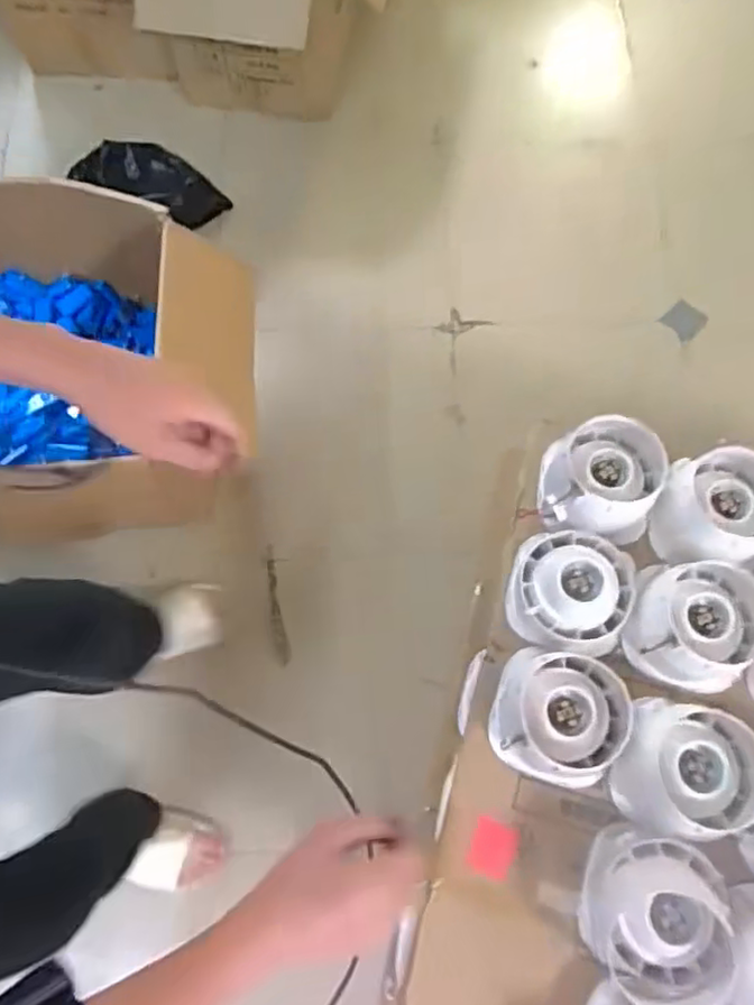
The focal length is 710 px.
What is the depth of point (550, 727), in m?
0.72
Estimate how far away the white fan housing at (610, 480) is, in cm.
85.1
